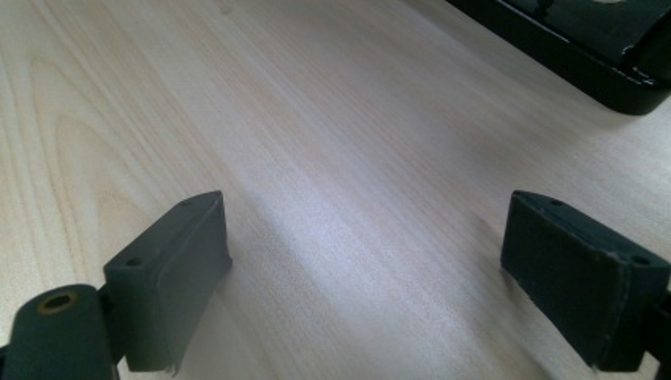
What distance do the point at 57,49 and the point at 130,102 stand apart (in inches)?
2.00

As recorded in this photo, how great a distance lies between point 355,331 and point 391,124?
0.237 feet

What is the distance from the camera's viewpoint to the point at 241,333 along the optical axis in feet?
0.304

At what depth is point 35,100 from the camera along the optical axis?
0.134 metres

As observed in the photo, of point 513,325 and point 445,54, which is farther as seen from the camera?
point 445,54

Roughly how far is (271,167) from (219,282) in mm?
41

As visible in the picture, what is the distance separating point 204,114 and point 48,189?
5.7 cm

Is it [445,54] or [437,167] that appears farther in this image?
[445,54]

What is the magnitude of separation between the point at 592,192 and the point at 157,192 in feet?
0.467

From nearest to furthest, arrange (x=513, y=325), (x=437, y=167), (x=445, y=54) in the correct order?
(x=513, y=325)
(x=437, y=167)
(x=445, y=54)

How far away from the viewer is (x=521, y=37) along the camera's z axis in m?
0.140

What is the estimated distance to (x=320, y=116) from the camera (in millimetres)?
128

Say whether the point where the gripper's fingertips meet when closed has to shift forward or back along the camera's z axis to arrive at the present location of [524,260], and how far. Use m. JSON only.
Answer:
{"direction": "back", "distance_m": 0.032}

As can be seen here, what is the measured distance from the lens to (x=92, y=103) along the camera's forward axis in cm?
13.2

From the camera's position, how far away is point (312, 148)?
4.77 inches

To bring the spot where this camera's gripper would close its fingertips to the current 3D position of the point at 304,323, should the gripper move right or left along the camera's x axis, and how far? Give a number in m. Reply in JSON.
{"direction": "left", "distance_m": 0.017}

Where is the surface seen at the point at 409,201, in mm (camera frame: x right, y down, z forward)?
(24, 4, 110)

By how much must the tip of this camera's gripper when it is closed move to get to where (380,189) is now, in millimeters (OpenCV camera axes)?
(6, -7, 1)

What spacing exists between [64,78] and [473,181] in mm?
164

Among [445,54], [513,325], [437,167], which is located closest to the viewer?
[513,325]

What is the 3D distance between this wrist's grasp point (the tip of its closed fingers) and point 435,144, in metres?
0.036

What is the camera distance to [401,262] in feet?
0.332

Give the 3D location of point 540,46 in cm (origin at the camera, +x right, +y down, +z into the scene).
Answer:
(8.2, -5.7, 13.6)

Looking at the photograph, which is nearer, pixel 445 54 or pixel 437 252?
pixel 437 252

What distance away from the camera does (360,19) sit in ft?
0.506

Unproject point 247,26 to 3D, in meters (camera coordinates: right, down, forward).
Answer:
(-0.039, -0.073, 0.154)

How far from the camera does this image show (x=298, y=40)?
14.8 cm
